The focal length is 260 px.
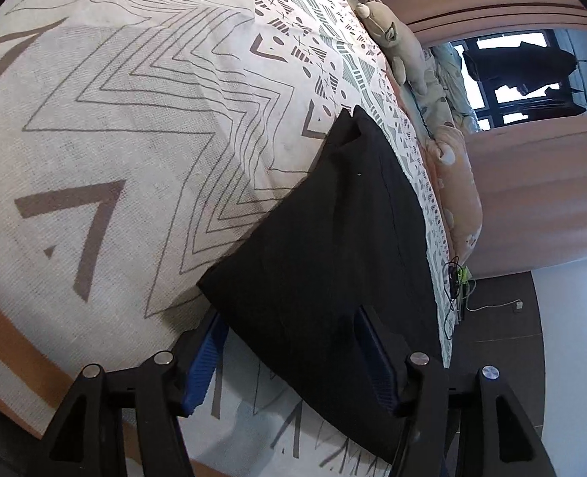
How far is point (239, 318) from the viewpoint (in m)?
0.099

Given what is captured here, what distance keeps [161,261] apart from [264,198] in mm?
69

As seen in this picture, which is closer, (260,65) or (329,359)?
(329,359)

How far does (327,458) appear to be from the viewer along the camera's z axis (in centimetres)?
14.9

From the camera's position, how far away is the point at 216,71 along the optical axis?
0.121m

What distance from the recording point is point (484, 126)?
1.783 m

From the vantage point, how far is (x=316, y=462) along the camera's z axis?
13.9 centimetres

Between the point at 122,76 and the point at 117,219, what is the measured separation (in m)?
0.061

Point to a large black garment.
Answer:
(332, 243)

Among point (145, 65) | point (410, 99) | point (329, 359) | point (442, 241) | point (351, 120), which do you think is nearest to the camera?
point (145, 65)

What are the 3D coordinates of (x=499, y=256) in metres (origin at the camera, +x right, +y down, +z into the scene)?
(1.647, 0.133, 1.605)

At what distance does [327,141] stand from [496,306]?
7.113ft

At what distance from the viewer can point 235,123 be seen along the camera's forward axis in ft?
0.427

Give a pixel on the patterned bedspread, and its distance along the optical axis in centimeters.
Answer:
[121, 124], 7.7 centimeters

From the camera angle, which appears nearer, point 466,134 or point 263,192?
point 263,192

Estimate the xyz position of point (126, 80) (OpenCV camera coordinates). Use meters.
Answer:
(-0.068, -0.066, 0.077)

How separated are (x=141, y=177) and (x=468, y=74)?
238.2 centimetres

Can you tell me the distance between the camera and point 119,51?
71 mm

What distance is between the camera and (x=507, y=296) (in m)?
1.548
